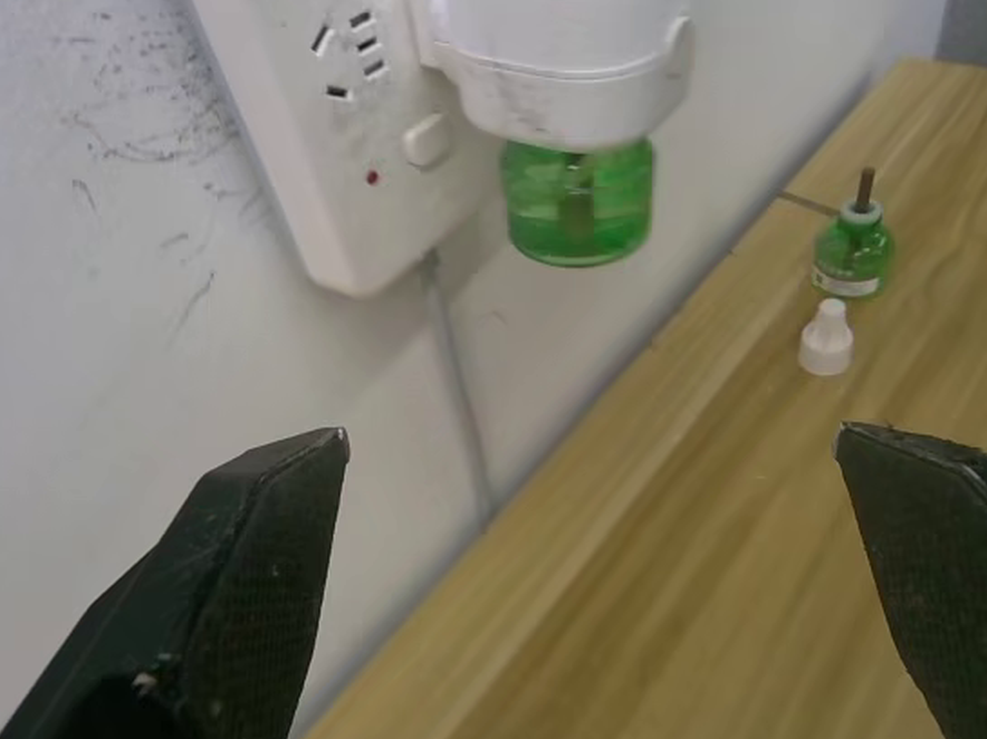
Measure longest side of the white cap.
approximately 42 millimeters
What would you say the width of the white cap is?
approximately 27 millimeters
How far back from the lens is the green liquid bottle?
approximately 186 millimeters
